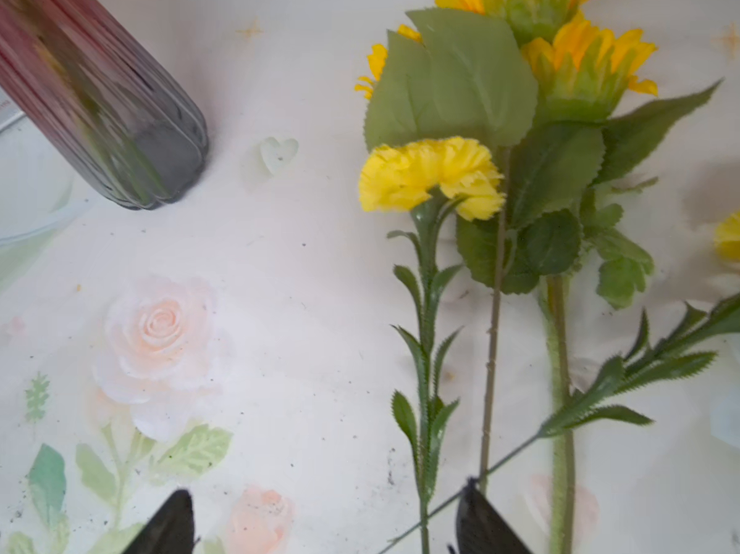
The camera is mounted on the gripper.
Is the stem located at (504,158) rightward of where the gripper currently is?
yes
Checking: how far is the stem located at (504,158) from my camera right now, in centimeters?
Seen from the camera, the stem located at (504,158) lies at a depth of 23.8 centimeters.
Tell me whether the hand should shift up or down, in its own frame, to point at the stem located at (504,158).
In the gripper's own frame, pointing straight at the stem located at (504,158) requires the gripper to move up.
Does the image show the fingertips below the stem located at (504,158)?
Yes.
